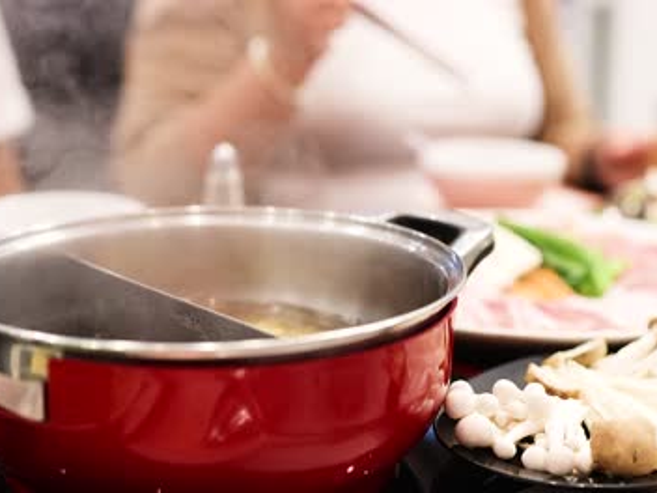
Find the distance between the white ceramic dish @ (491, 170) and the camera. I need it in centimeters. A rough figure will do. 140 centimeters
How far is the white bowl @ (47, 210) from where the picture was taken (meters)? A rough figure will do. 1.25 meters
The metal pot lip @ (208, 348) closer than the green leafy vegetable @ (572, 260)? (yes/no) Yes
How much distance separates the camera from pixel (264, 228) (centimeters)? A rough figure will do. 95 centimeters
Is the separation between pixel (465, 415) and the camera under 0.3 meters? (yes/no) No
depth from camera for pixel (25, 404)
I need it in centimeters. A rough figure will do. 74 centimeters
